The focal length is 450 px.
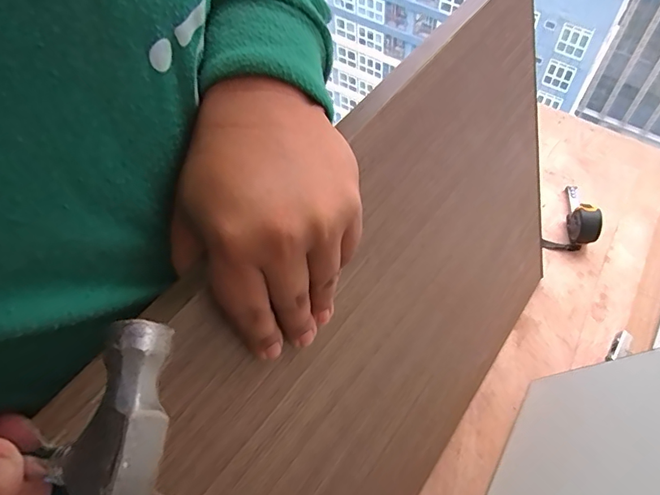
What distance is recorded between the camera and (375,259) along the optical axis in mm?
334

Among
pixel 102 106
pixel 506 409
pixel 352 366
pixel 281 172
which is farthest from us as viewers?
pixel 506 409

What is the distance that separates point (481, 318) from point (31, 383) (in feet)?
1.413

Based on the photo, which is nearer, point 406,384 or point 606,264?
point 406,384

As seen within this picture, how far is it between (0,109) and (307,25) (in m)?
0.156

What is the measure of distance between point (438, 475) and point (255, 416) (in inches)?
13.87

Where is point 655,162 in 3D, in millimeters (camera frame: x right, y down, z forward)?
(604, -158, 778)

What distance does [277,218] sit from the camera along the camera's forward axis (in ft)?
0.689

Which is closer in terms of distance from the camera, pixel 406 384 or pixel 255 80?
pixel 255 80

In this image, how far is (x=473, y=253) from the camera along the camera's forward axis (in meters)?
0.443

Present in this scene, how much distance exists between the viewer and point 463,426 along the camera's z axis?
22.09 inches

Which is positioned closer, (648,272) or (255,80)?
(255,80)

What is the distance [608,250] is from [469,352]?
1.126 feet

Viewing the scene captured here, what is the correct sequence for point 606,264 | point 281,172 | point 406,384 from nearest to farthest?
point 281,172, point 406,384, point 606,264

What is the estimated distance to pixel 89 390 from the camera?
214mm

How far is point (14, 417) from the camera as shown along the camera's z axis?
0.760 ft

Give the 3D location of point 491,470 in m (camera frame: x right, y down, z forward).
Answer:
(0.207, 0.286, 0.543)

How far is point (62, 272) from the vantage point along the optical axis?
0.212 metres

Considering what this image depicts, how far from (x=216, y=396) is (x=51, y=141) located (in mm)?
144

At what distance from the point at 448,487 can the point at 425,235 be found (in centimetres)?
34.9

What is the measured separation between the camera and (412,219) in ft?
1.153

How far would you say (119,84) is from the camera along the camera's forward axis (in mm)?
197

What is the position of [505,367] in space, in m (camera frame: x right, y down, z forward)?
(0.246, 0.167, 0.597)
